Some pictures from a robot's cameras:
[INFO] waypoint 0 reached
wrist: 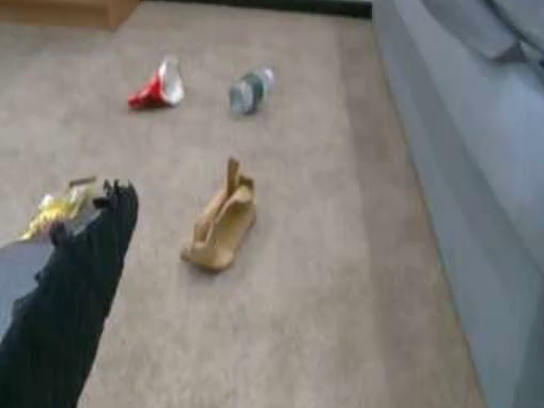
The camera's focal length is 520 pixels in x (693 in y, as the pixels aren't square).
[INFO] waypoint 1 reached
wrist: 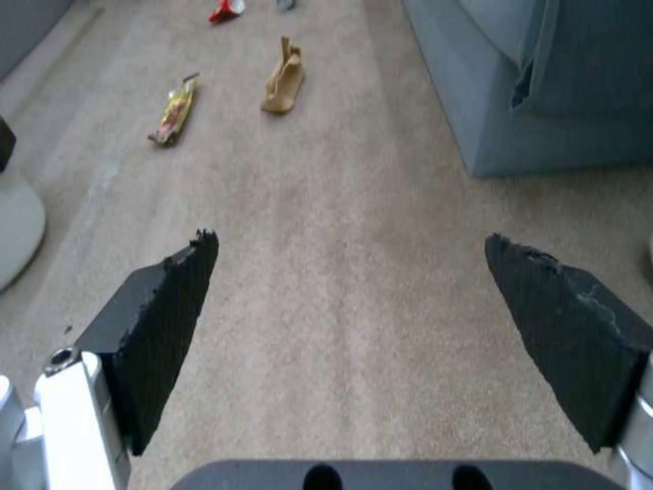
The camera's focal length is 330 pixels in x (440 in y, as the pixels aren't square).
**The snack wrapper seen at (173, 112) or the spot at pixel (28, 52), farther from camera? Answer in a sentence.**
Between the spot at pixel (28, 52) and the snack wrapper seen at (173, 112), the one that lies farther from the camera is the spot at pixel (28, 52).

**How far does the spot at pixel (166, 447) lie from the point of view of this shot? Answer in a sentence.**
The spot at pixel (166, 447) is at a depth of 39.6 centimeters.

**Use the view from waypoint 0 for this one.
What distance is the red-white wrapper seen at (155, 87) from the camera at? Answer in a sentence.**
The red-white wrapper seen at (155, 87) is at a depth of 116.7 centimeters.

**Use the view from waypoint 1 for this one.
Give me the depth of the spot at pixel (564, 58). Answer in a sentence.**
Along the camera's viewing axis, the spot at pixel (564, 58) is 38.1 centimeters out.

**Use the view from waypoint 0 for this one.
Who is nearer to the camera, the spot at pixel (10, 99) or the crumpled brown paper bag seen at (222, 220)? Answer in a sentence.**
Of the spot at pixel (10, 99) and the crumpled brown paper bag seen at (222, 220), the one in front from the camera's view is the crumpled brown paper bag seen at (222, 220).

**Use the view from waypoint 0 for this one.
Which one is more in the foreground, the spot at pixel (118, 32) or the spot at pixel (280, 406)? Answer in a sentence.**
In the comparison between the spot at pixel (118, 32) and the spot at pixel (280, 406), the closer to the camera is the spot at pixel (280, 406).

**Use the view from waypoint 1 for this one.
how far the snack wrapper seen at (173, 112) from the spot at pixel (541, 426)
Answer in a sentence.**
Measured point to point, the snack wrapper seen at (173, 112) and the spot at pixel (541, 426) are 82.8 centimeters apart.

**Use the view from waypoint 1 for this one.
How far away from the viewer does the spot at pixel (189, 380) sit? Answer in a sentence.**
From the lens, the spot at pixel (189, 380) is about 43.9 centimeters away.

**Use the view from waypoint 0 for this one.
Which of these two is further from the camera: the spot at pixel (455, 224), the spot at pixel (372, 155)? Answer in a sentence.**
For the spot at pixel (455, 224) versus the spot at pixel (372, 155), the deeper object is the spot at pixel (372, 155).

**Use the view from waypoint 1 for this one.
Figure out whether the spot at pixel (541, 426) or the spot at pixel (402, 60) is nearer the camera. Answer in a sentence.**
The spot at pixel (402, 60) and the spot at pixel (541, 426) differ in depth, and the closer of them is the spot at pixel (541, 426).

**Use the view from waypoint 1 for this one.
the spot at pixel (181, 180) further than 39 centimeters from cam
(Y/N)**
Y

